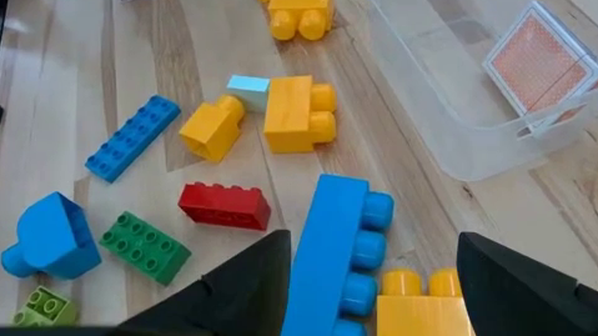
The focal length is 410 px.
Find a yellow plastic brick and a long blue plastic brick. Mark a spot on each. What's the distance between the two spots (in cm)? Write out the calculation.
Yellow plastic brick: at (425, 331), depth ≈ 24.6 cm
Long blue plastic brick: at (132, 138), depth ≈ 37.9 cm
Offset in the image plane ≈ 27.8 cm
Depth offset = 37.9 - 24.6 = 13.3 cm
Straight-line distance = √(offset in the image plane² + depth offset²) = √(27.8² + 13.3²) = 30.8 cm
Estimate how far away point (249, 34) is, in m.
0.453
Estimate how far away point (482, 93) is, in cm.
37.2
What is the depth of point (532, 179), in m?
0.322
